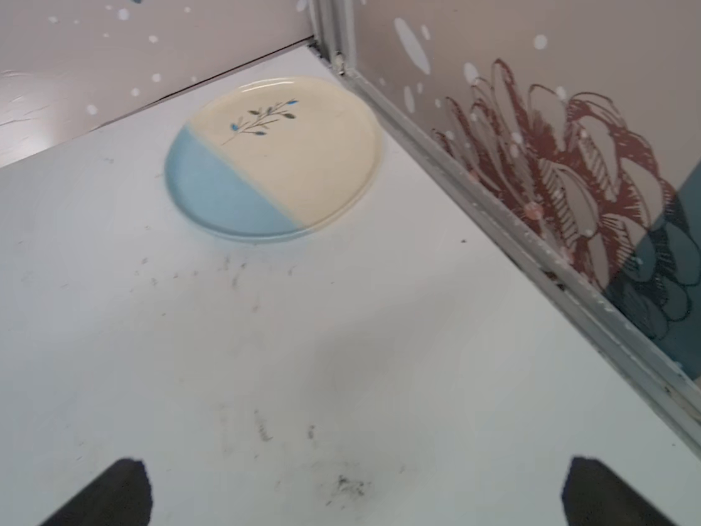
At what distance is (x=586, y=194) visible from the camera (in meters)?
0.337

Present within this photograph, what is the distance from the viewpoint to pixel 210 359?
0.305m

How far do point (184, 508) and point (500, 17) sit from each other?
0.390 metres

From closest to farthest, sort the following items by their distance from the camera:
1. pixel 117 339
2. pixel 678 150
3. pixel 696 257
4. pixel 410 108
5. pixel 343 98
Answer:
1. pixel 678 150
2. pixel 696 257
3. pixel 117 339
4. pixel 343 98
5. pixel 410 108

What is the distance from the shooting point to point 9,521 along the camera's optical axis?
25.6 cm

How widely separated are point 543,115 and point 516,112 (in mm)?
26

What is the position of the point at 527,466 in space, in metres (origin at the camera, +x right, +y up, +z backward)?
(0.108, -0.115, -0.261)

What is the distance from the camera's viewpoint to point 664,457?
260 millimetres

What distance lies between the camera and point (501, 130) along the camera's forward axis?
0.382m

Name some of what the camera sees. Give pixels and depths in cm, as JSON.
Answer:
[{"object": "plate", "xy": [275, 158], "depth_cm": 39.9}]

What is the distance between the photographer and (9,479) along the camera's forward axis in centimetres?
26.8

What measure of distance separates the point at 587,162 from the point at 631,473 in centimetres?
20.1

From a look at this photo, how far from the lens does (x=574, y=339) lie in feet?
0.989

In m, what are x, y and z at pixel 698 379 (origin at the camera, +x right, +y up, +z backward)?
(0.260, -0.080, -0.316)

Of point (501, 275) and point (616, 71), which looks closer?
point (616, 71)

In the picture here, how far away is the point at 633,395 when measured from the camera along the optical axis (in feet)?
0.920

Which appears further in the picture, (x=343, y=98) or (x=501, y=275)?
(x=343, y=98)

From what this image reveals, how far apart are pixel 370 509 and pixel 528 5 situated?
1.101ft
